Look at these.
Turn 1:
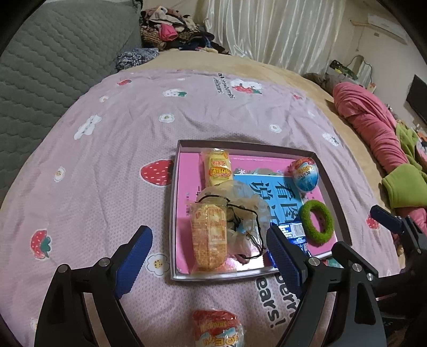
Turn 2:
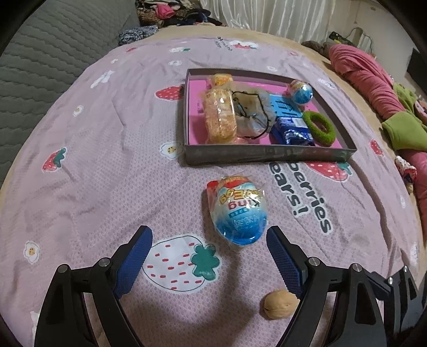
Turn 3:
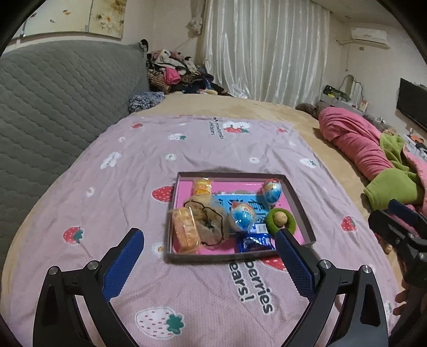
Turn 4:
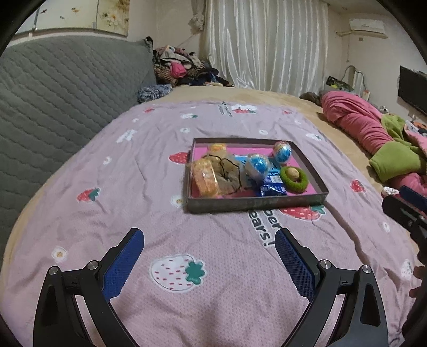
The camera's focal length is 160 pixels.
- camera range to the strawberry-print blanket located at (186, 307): 16.5 centimeters.
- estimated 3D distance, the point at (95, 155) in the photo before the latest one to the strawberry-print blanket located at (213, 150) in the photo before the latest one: 43.6 centimeters.
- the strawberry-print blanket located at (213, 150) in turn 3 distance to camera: 56.4 centimeters.
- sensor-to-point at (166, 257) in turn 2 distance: 14.4 centimeters.
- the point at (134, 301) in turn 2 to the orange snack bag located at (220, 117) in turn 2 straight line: 23.0 centimeters.
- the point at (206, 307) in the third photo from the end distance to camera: 12.2 centimeters.
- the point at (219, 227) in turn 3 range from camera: 30.6 centimeters.
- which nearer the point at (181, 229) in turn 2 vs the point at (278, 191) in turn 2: The point at (181, 229) in turn 2.
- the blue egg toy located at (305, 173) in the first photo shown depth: 25.8 centimeters.
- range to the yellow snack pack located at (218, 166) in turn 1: 26.0 centimeters.
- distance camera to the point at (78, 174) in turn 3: 41.1 centimeters.
